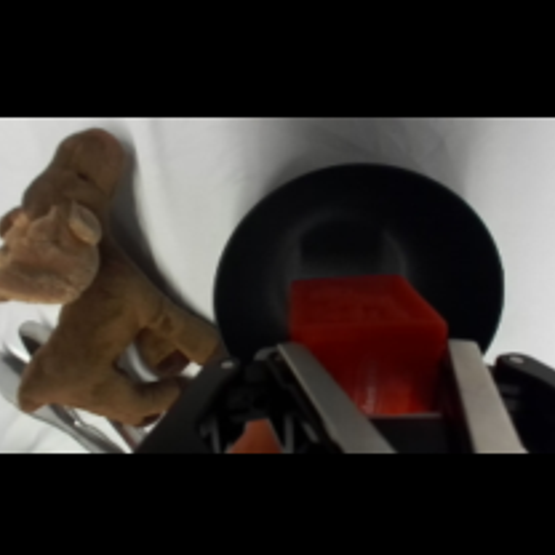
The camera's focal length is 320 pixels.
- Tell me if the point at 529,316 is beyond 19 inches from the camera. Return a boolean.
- False
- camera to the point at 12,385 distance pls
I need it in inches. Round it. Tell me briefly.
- Around 11 inches.
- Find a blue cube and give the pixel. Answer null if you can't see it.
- null
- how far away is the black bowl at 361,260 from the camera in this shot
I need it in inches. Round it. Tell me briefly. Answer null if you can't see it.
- It's roughly 9 inches from the lens.
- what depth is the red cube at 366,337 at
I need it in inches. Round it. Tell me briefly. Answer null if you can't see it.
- Somewhere near 5 inches.
